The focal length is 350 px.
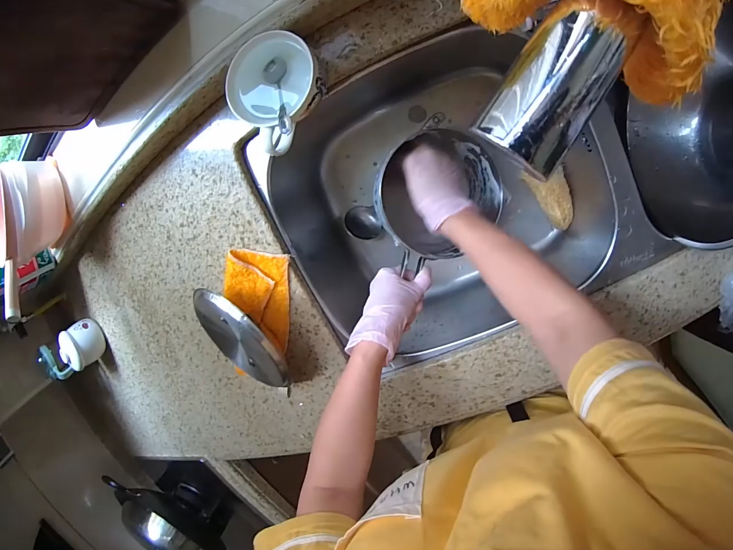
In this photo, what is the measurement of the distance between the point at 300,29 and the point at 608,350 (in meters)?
0.434

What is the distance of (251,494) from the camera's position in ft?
2.370

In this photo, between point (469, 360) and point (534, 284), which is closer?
point (534, 284)

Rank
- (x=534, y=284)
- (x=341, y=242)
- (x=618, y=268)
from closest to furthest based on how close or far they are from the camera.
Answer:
(x=534, y=284) → (x=618, y=268) → (x=341, y=242)

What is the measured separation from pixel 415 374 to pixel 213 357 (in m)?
0.341

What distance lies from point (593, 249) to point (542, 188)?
0.133 m

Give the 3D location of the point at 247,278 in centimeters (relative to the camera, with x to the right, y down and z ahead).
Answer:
(-16.2, 0.6, 46.2)

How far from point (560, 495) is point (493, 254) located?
257mm

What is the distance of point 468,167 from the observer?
52.6 centimetres

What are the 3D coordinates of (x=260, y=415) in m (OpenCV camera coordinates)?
(-0.194, 0.249, 0.577)

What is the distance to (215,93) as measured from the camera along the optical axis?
14.71 inches

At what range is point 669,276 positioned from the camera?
0.335 meters

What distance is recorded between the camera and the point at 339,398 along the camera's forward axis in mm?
375

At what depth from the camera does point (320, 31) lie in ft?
1.122

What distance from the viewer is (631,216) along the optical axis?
1.107ft

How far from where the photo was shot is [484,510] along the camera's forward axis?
0.192 metres

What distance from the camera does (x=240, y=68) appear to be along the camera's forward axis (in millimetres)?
319

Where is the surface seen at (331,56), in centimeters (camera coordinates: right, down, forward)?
(-4.7, -24.9, 35.0)

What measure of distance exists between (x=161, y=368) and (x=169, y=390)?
53 mm

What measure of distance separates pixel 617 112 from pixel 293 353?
0.635 metres

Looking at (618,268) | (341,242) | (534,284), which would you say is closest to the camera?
(534,284)

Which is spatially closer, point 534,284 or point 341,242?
point 534,284
